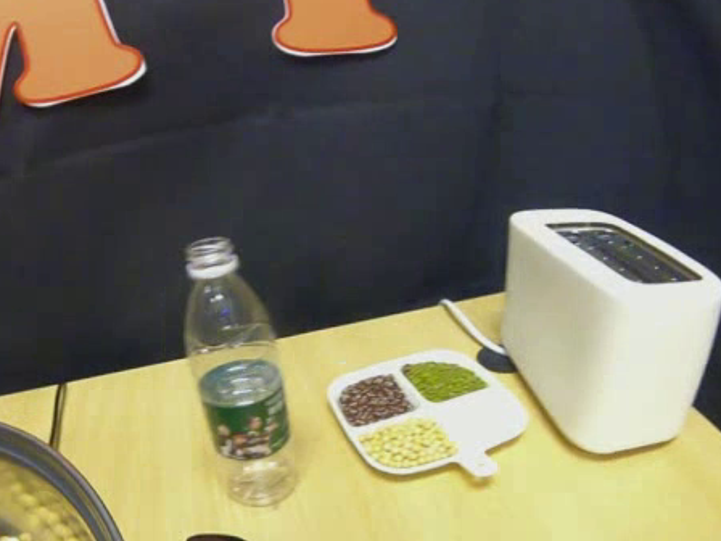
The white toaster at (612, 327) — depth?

33.0 centimeters

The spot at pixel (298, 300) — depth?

69.2 centimeters

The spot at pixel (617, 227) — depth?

47.4 centimeters

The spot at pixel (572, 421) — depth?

37.5 centimeters

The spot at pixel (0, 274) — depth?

52.2 centimeters

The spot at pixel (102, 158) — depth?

52.7 centimeters

